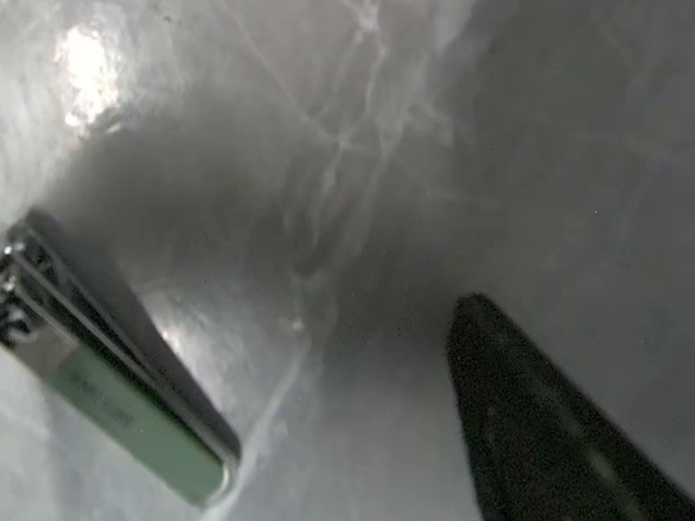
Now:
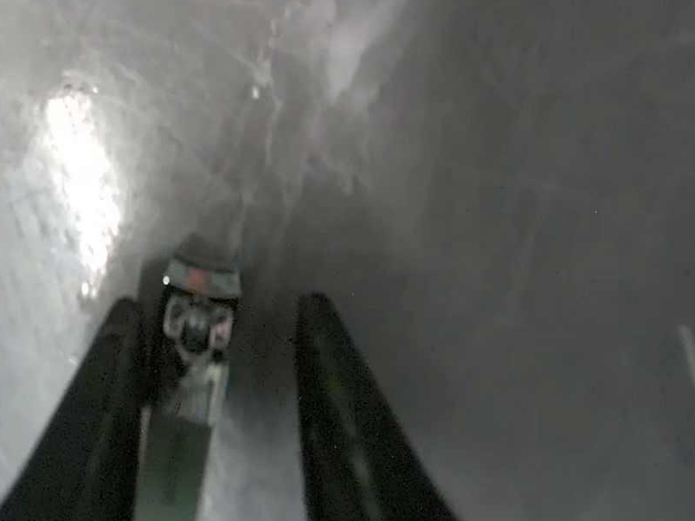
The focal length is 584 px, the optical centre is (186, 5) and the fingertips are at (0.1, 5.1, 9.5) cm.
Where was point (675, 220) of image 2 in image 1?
out of view
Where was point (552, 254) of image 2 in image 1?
[655, 220]
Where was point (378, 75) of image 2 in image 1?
[490, 28]
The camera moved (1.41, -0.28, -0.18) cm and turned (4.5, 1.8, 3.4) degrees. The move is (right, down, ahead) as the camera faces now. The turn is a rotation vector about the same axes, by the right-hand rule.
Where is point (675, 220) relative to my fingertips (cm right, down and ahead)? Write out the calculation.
Same point in image 1: out of view, so can't triangulate
Depth by eye ≈ 9.1 cm
Right of the camera ≈ 7.6 cm
Down from the camera ≈ 3.1 cm
From the fingertips = (right, down, depth) − fingertips = (7.6, 3.1, 9.1) − (0.1, 5.1, 9.5) = (7.5, -2.0, -0.4) cm
Would the fingertips close on that exact spot? no
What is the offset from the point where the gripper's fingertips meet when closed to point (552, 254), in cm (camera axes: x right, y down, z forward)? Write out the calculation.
Same point in image 1: (655, 220)
Lens distortion: small
Corrected for the turn = (655, 220) rotated by (-4.5, -1.8, -3.4) degrees = (652, 239)
Parallax in x = 652 − 552 = 100 px
Pixels from centre = 652 − 186 = 466 px
Depth = (focal length × move right − pixels from centre × move ahead) ÷ parallax = (584 × 1.41 − 466 × (-0.18)) ÷ 100 = (823.44 − (-83.88)) ÷ 100 = 907.32 ÷ 100 = 9.1 cm
Right of the camera ≈ 5.7 cm
Down from the camera ≈ 3.6 cm
From the fingertips = (right, down, depth) − fingertips = (5.7, 3.6, 9.1) − (0.1, 5.1, 9.5) = (5.6, -1.5, -0.4) cm
Would the fingertips close on that exact spot? no
